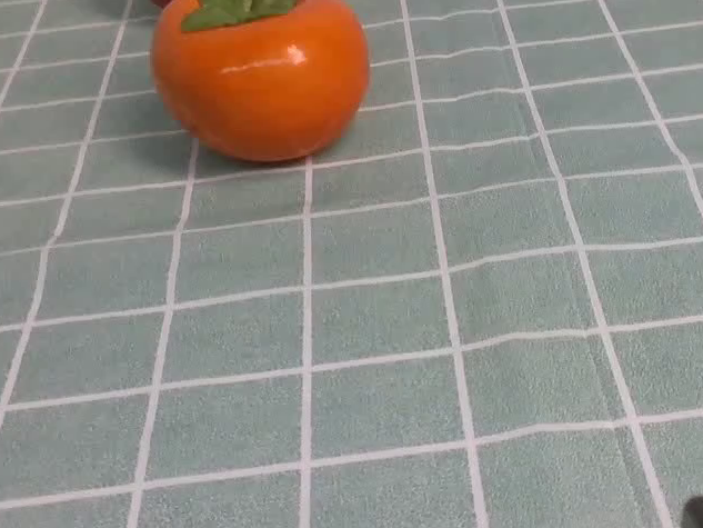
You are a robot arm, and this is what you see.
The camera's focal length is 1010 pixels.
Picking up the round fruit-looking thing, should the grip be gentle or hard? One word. Gentle
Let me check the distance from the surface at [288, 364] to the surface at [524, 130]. About 155 millimeters apart.
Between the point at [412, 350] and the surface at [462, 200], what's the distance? Somewhere around 82 millimeters.
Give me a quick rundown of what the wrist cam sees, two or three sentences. A glossy orange fruit, looks like a persimmon or a fake one, with green leaves on top sits near the top of the view on a grid-patterned cloth. A bit of something reddish peeks out behind it at the top edge. Most of the cloth in front is empty, apart from a dark shape cut off at the bottom right corner.
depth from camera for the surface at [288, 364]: Around 330 millimeters.
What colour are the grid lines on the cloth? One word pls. White
